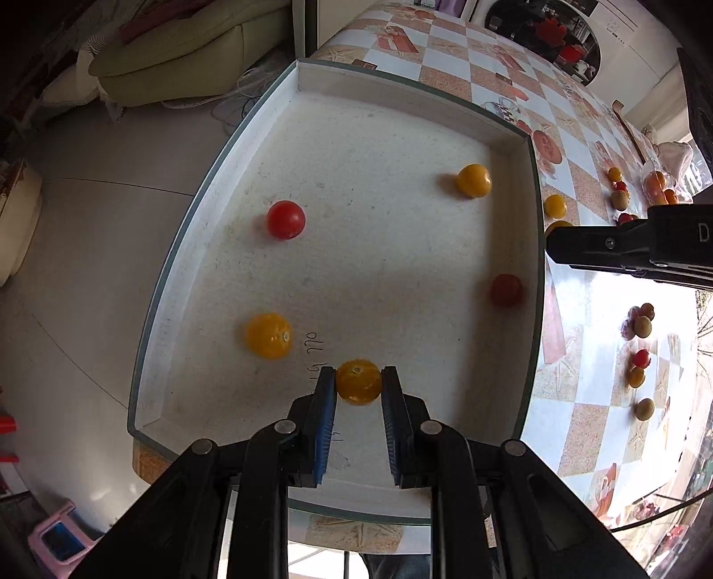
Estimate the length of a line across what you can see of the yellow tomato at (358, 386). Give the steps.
Actual size ≈ 2.0 cm
Opposite edges: (358, 358), (358, 405)
Size in the image = 405 − 358 = 47 px
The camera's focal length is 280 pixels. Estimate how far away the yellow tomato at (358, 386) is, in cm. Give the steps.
Distance = focal length × actual size / size in the image = 280 × 2.0 / 47 = 11.9 cm
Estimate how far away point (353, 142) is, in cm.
17.9
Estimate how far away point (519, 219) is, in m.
0.178
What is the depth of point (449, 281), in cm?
16.6
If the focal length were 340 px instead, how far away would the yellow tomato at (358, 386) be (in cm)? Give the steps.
Distance = focal length × actual size / size in the image = 340 × 2.0 / 47 = 14.5 cm
